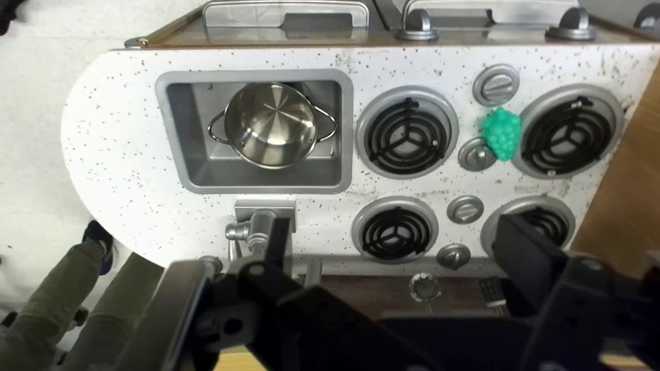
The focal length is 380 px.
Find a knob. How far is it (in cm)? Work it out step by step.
Location: (474, 155)
Edge pixels: (466, 143), (483, 169)
Size in pixels = sqrt((483 - 466)^2 + (169 - 143)^2) = 31 px
Actual size: about 4.4 cm
Depth = focal length * actual size / size in pixels = 380 * 4.4 / 31 = 53.9 cm
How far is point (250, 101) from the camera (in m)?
0.538
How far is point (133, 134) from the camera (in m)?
0.517
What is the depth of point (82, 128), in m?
0.512
